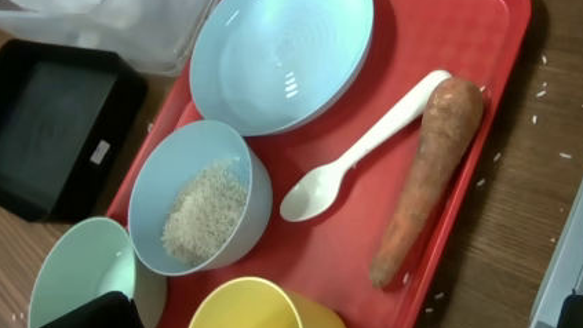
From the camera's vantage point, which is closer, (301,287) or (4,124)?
(301,287)

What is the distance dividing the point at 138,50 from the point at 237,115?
135mm

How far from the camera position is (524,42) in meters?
0.30

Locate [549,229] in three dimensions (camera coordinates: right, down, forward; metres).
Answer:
(0.155, 0.040, 0.252)

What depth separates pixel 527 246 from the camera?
0.26 m

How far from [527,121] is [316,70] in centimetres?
17.5

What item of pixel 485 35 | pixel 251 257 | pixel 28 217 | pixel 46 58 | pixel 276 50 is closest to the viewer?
pixel 485 35

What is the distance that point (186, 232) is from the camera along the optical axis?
1.217 feet

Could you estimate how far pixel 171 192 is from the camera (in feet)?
1.27

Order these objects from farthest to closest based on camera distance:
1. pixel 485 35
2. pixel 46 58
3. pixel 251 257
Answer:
pixel 46 58 > pixel 251 257 > pixel 485 35

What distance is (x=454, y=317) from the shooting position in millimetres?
265

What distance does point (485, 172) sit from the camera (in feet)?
0.93

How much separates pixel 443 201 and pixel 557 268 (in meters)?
0.12

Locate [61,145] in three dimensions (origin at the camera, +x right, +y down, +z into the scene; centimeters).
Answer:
(-25.9, -2.2, 54.1)

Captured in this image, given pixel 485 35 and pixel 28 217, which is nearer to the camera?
pixel 485 35

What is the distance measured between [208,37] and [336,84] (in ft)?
0.52

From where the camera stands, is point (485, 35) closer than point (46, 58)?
Yes

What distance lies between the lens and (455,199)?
0.27m

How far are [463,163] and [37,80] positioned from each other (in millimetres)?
567

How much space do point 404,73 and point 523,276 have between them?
0.17 metres

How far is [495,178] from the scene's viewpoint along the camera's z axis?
27.8cm

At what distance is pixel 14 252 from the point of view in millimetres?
523

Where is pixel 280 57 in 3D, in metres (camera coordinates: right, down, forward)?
(-0.009, -0.097, 0.407)
